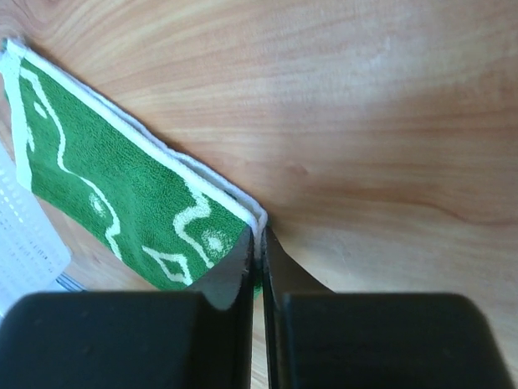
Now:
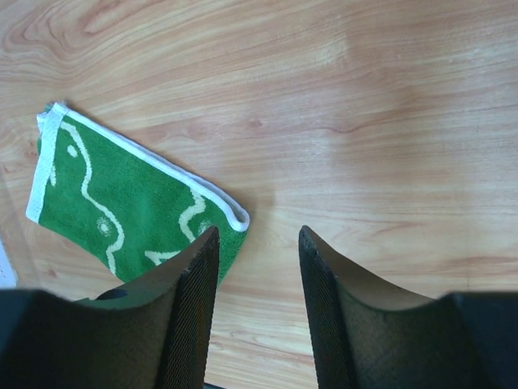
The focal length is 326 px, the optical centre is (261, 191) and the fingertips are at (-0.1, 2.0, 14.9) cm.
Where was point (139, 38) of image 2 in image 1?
[110, 11]
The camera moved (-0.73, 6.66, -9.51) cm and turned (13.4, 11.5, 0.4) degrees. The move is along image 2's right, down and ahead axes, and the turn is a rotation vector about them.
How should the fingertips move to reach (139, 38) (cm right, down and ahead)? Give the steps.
In image 1: (110, 11)
Lens distortion: small
Without the rotation = (110, 11) rotated by (-13.4, -11.5, -0.4) degrees = (41, 87)
Parallax in x = 41 - 139 = -98 px
Pixels from centre = 41 - 261 = -220 px
Depth = (focal length * move right - pixels from centre * move ahead) / parallax = (326 * (-0.73) - (-220) * (-9.51)) / (-98) = (-237.98 - 2092.2) / (-98) = -2330.18 / (-98) = 23.8 cm
Right of the camera ~ -9.1 cm
Down from the camera ~ -11.3 cm
From the fingertips = (right, down, depth) - fingertips = (-9.1, -11.3, 23.8) - (-0.1, 2.0, 14.9) = (-9.0, -13.3, 8.9) cm
Would the fingertips close on that exact spot? no
